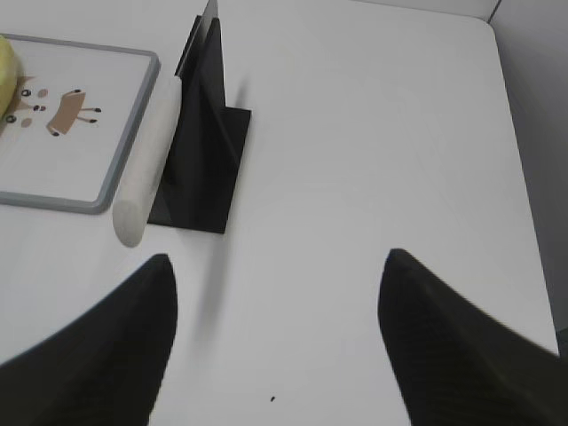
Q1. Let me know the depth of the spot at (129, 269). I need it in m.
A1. Approx. 0.386 meters

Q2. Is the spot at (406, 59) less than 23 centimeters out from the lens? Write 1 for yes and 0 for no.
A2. 0

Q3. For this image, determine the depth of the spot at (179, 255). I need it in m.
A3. Approx. 0.396 meters

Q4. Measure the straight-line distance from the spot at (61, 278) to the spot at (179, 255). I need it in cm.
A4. Approx. 10.0 centimeters

